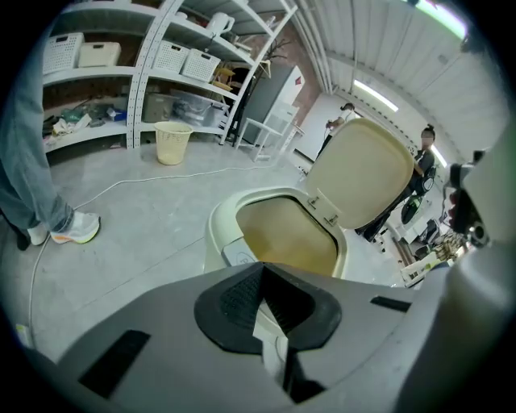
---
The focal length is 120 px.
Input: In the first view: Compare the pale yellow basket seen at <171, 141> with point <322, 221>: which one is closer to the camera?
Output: point <322, 221>
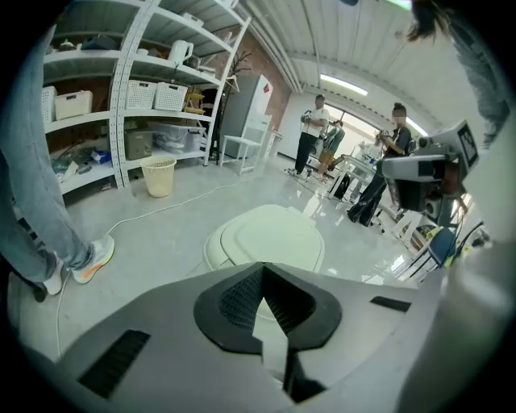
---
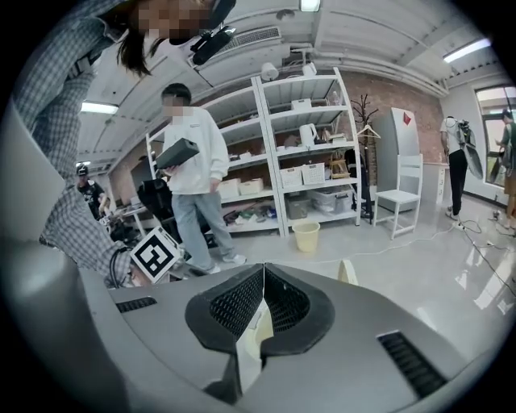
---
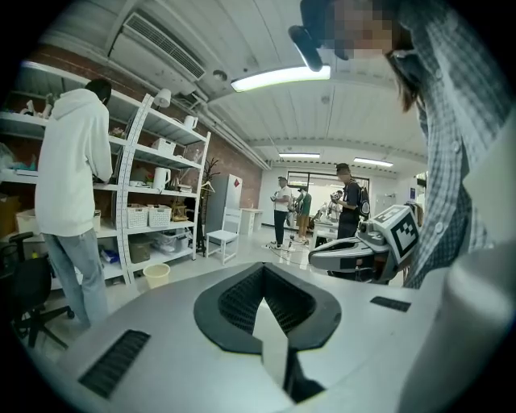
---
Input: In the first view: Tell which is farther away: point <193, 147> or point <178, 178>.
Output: point <193, 147>
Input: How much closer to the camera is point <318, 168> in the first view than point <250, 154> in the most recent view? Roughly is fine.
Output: 3496 millimeters
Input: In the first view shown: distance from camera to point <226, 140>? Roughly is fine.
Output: 1665 millimeters
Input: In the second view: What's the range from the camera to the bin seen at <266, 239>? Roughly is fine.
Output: 251 millimeters
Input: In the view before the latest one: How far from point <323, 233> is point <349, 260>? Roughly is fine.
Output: 538 millimeters
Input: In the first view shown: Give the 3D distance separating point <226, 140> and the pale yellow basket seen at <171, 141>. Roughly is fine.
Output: 1187 millimeters
